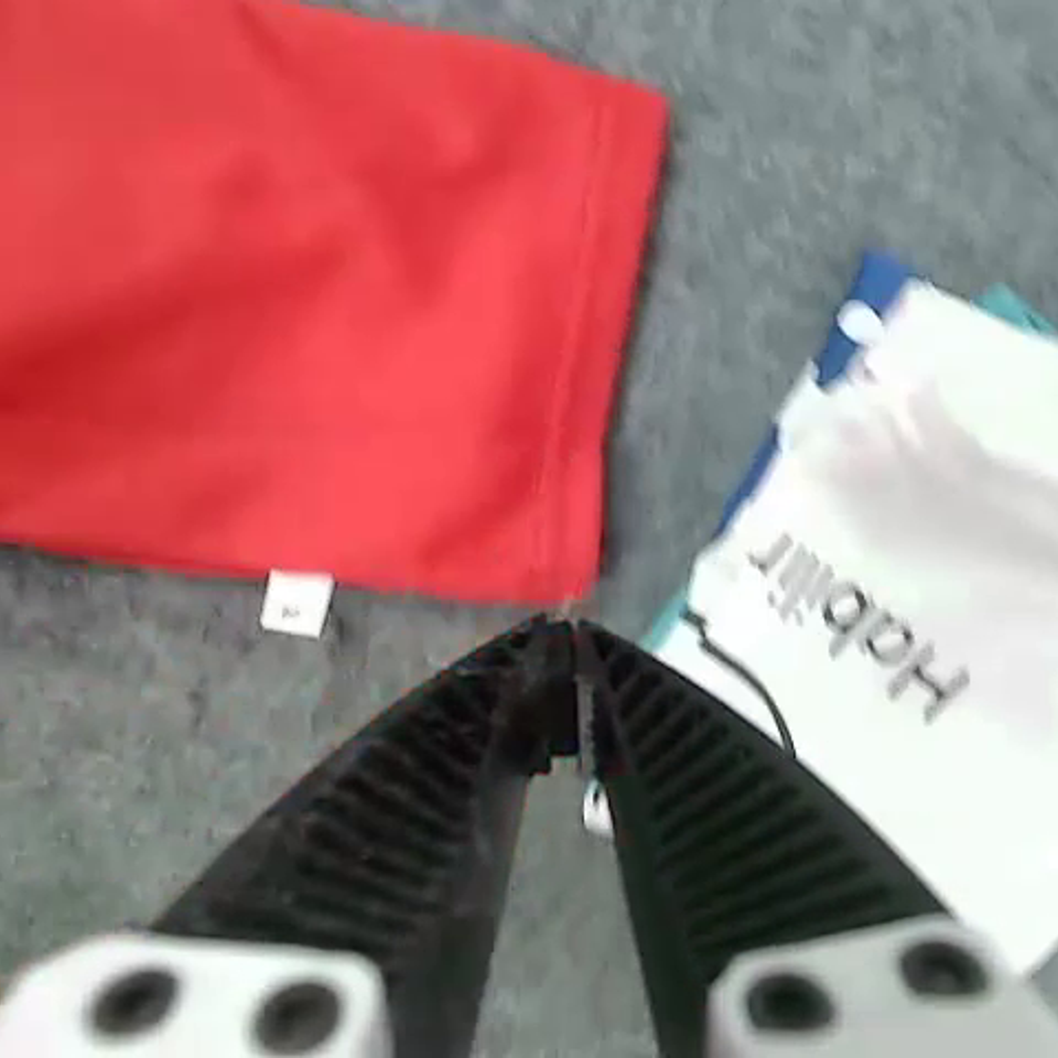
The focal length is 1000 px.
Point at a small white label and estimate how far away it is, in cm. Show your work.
Position in the image: (296, 596)
Edge pixels: (266, 596), (327, 608)
Size in the image = √((327 − 266)² + (608 − 596)²) = 62 px
True size ≈ 1.5 cm
Distance from the camera = focal length × true size ÷ size in the image = 1000 × 1.5 ÷ 62 = 24.2 cm
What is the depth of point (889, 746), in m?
0.278
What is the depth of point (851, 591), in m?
0.266
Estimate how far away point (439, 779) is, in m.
0.103
